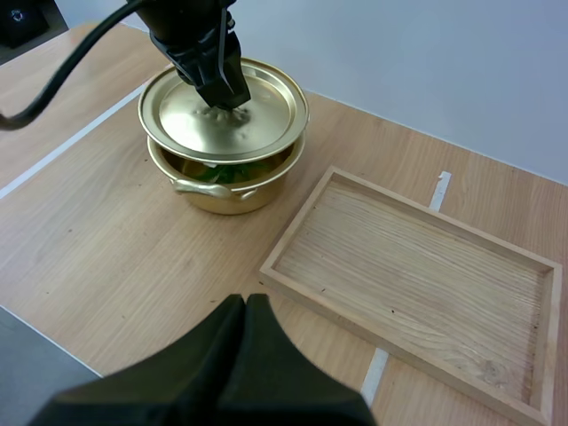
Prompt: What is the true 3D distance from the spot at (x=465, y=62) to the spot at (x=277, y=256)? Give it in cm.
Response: 31.0

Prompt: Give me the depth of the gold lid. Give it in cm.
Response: 33.7

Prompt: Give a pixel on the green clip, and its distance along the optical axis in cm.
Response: Not in view

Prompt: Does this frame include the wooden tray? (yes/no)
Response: Yes

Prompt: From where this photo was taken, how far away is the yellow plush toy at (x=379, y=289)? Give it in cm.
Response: Not in the image

